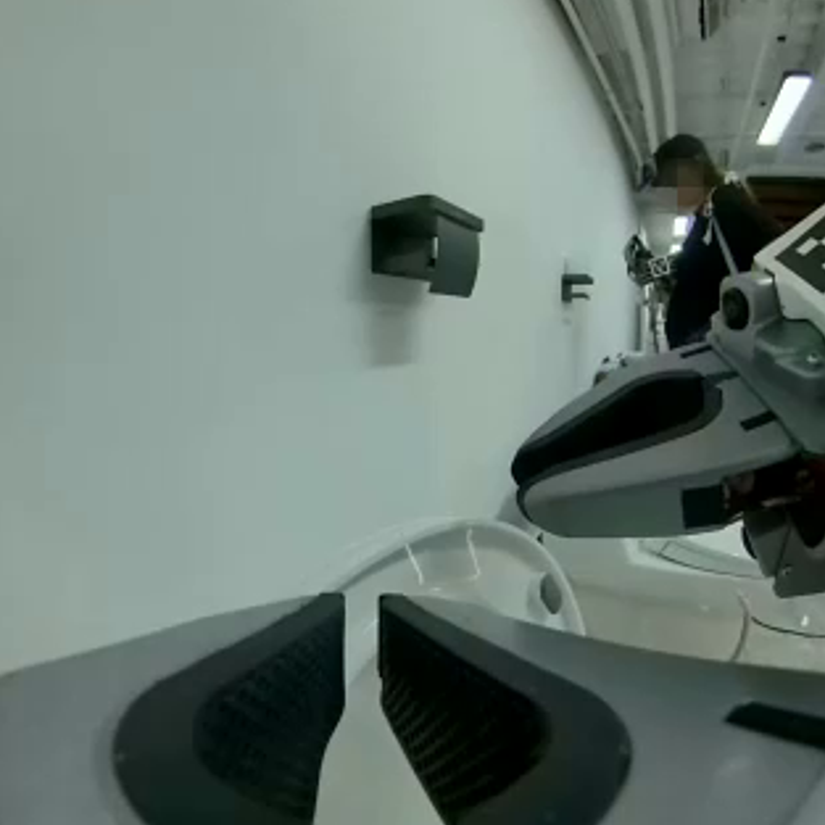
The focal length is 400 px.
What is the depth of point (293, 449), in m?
0.504
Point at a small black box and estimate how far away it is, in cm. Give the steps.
Location: (423, 241)
Edge pixels: (418, 281), (429, 197)
Size in the image = sqrt((429 - 418)**2 + (281 - 197)**2) = 85 px
True size ~ 11.5 cm
Distance from the camera = focal length * true size / size in the image = 400 * 11.5 / 85 = 54.1 cm
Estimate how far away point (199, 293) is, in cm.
38.6
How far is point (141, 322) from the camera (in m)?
0.345
